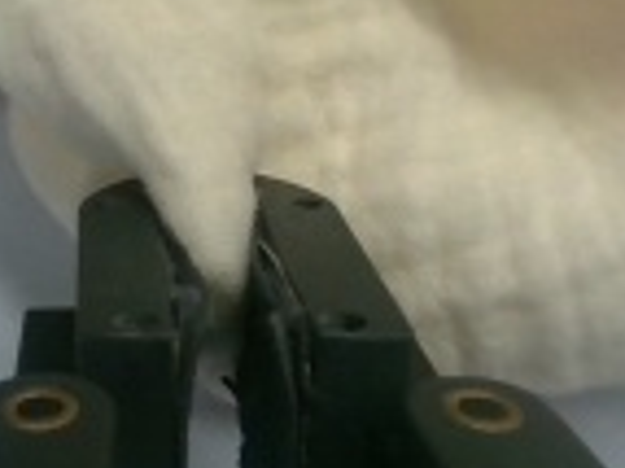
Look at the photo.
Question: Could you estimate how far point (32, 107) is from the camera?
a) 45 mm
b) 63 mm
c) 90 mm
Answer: c)

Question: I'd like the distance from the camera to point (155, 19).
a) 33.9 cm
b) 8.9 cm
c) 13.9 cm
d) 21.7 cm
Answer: b)

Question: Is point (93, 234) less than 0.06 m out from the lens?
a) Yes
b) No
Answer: b)

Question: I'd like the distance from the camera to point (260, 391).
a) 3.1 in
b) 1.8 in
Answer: a)

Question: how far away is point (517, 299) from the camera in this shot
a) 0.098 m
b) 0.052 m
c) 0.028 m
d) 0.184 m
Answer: a)

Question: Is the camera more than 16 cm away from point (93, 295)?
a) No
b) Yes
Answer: a)

